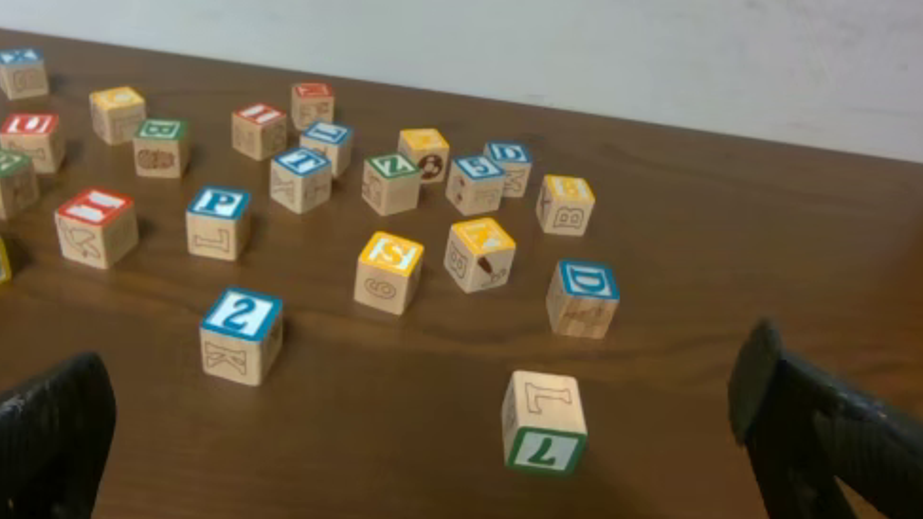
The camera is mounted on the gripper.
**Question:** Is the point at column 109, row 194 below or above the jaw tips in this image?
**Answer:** above

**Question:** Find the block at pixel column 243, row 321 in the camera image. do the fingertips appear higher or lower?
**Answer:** lower

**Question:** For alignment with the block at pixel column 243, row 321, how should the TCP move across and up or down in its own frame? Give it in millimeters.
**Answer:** left by 81 mm, down by 104 mm

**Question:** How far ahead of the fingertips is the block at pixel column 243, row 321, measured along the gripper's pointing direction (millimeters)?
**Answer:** roughly 159 mm

